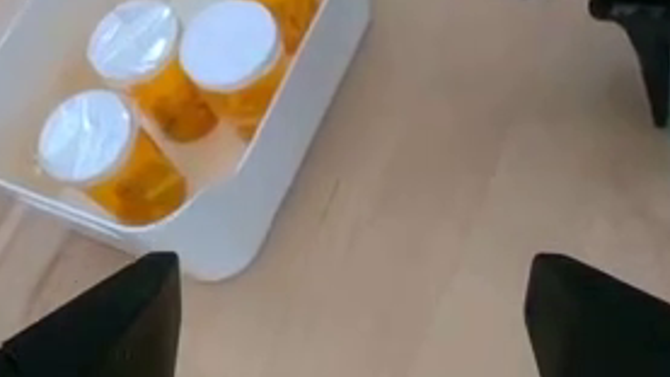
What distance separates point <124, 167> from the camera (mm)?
338 millimeters
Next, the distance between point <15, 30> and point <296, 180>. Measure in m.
0.156 meters
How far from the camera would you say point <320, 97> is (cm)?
38.6 centimeters
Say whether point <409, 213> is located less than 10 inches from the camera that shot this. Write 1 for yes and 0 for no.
0
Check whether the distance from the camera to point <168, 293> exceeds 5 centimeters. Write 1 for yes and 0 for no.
1
